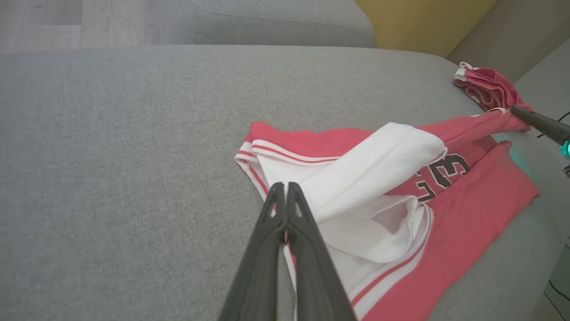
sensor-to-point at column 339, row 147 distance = 21.5 centimeters
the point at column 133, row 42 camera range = 80.5 centimeters
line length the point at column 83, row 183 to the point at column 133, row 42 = 93.0 centimeters
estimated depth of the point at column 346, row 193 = 13.0 centimeters
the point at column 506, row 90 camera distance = 37.6 centimeters
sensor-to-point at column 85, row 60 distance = 21.8 centimeters
